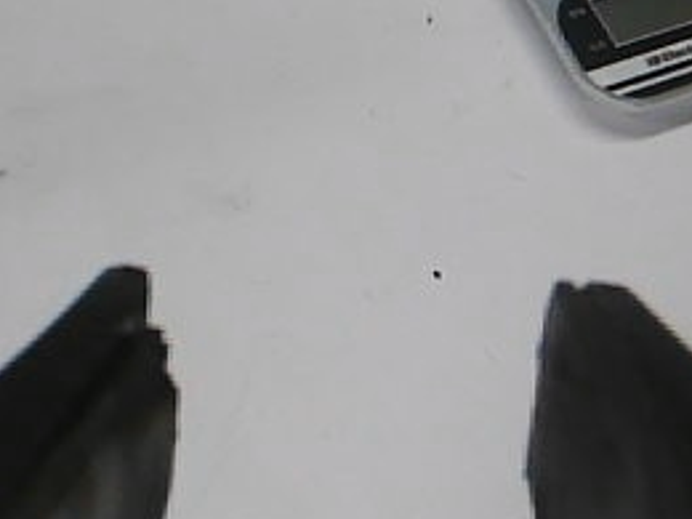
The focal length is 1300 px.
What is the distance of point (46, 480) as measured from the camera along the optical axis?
0.087 meters

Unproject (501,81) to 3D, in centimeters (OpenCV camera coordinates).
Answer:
(5.2, -5.9, 42.9)

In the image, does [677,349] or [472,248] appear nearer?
[677,349]

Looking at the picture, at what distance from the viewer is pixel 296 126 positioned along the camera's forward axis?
1.369 feet

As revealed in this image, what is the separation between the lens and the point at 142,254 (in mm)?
395

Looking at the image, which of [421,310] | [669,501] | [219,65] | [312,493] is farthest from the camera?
[219,65]

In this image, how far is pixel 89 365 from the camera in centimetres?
10.2

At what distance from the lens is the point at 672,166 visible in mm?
417

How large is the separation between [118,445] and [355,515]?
0.266 meters

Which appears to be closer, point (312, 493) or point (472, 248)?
point (312, 493)

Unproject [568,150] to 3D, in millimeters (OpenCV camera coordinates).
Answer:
(72, -35, 418)

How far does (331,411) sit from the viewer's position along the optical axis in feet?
1.232

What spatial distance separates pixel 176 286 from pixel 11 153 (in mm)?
70

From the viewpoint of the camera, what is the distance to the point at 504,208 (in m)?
0.407

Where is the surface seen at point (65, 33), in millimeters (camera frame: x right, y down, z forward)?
(-93, -75, 430)

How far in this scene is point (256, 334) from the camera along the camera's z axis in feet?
1.264

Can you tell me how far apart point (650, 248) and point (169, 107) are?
15.8 cm

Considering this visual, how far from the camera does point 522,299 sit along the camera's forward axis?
0.394 meters

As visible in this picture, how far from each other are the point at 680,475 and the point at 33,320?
313 mm

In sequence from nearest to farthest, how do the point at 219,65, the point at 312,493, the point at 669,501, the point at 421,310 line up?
the point at 669,501
the point at 312,493
the point at 421,310
the point at 219,65

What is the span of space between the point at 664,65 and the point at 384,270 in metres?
0.111

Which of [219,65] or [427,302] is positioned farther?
[219,65]

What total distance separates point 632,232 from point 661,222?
11mm
